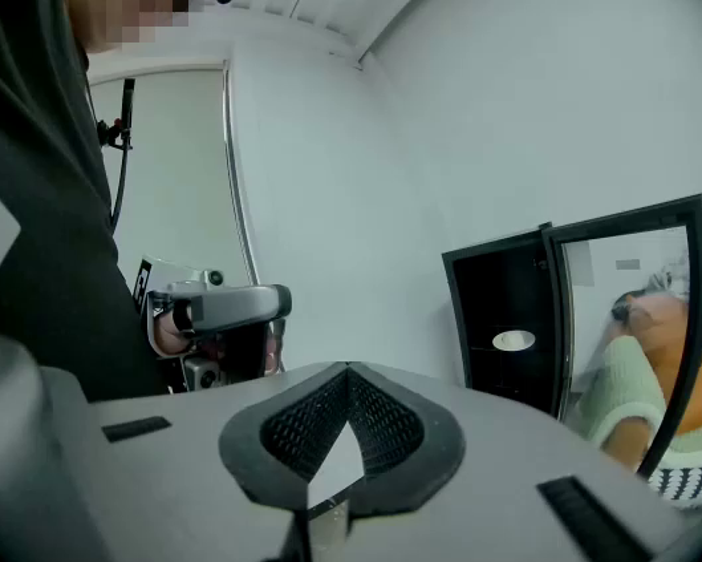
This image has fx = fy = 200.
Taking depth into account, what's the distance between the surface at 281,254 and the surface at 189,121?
82.6 cm
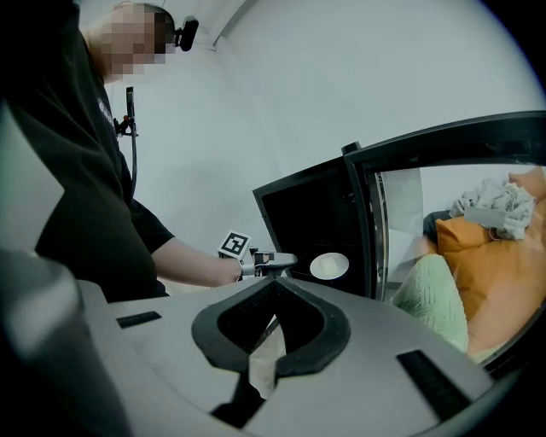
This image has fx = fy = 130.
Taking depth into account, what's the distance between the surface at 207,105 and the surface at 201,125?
19.2 cm
